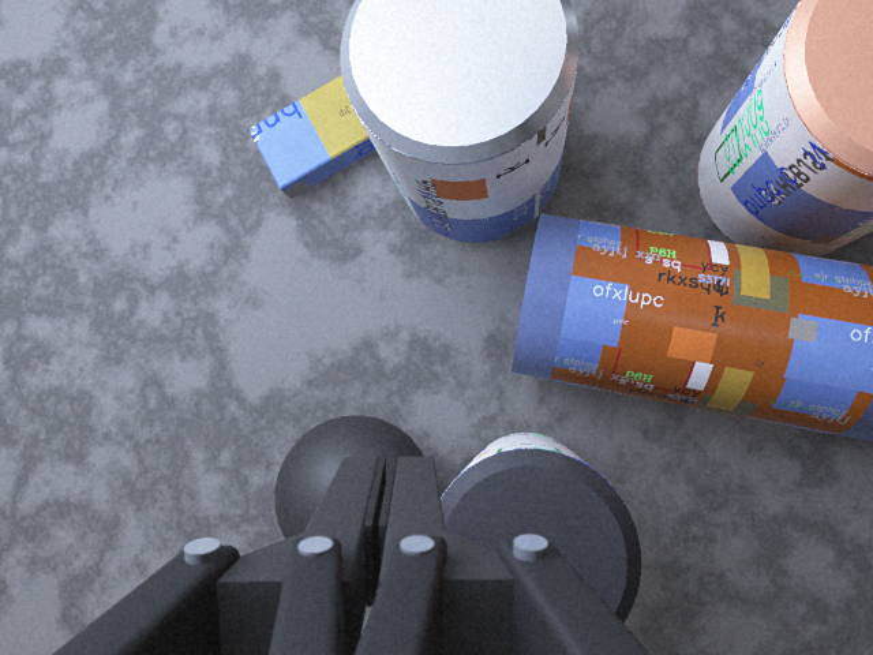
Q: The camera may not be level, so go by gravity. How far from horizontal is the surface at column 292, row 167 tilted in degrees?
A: 0 degrees
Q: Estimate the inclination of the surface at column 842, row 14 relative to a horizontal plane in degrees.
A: 0 degrees
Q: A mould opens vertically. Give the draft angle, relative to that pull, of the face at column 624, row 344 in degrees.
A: 60 degrees
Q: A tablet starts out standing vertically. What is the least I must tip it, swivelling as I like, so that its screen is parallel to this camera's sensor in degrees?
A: 81 degrees
